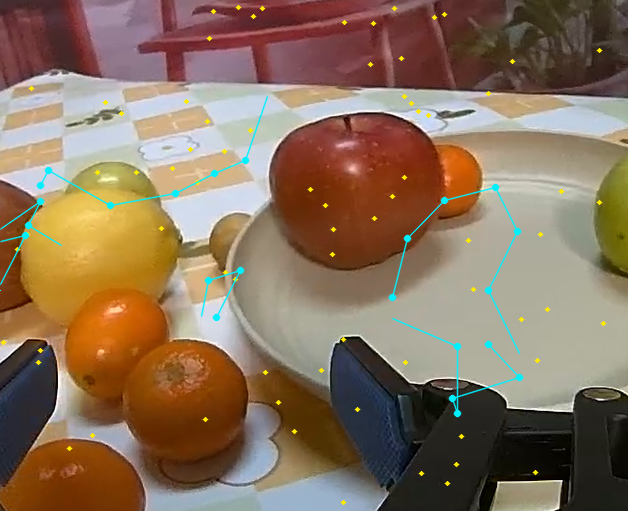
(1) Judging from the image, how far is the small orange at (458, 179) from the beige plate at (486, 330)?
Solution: Roughly 0.083 metres in a straight line.
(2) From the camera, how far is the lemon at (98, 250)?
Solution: 0.252 metres.
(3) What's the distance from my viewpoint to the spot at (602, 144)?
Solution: 0.302 metres, roughly.
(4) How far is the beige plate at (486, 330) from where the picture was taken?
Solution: Depth: 0.244 metres.
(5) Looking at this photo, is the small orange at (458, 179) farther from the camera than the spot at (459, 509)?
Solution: Yes.
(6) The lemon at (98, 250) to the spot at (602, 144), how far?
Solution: About 0.226 metres apart.
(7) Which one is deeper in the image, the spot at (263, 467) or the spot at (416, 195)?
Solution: The spot at (416, 195).
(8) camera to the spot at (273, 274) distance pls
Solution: That's 0.276 metres.
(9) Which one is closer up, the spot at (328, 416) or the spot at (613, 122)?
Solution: The spot at (328, 416) is closer to the camera.
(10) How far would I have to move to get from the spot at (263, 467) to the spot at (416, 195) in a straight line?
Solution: They're about 0.118 metres apart.
